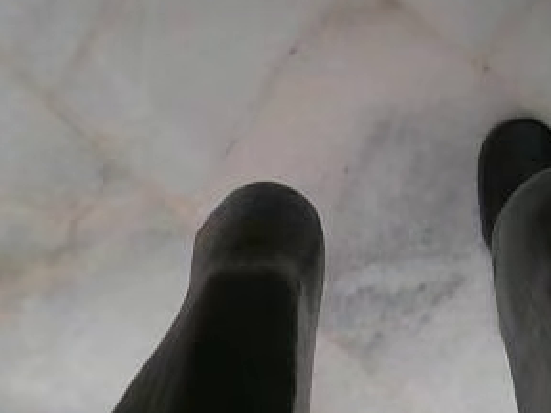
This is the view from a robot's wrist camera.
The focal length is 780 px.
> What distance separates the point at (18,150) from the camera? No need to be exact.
~646 mm
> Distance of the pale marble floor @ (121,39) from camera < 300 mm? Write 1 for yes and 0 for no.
0
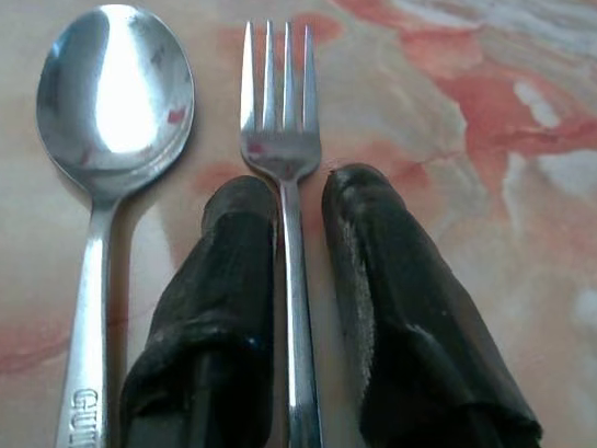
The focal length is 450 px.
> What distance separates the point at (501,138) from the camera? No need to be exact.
~148 mm
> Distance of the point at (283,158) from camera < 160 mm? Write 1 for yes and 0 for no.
1
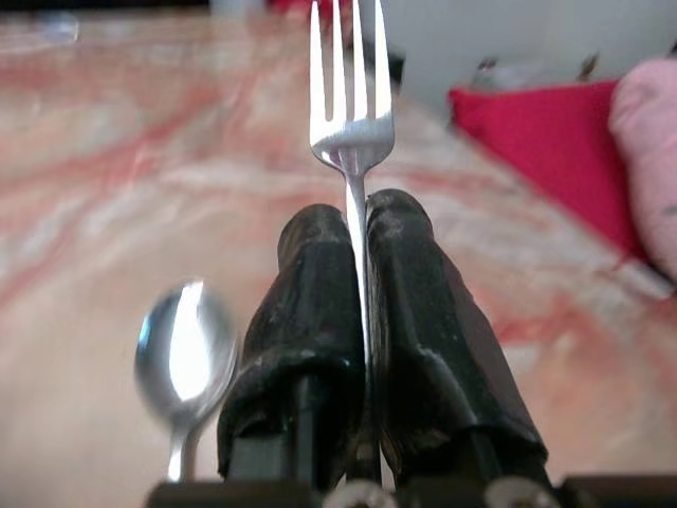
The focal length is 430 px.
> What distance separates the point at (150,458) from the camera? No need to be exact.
~153 mm
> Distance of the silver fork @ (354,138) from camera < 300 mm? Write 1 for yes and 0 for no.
1
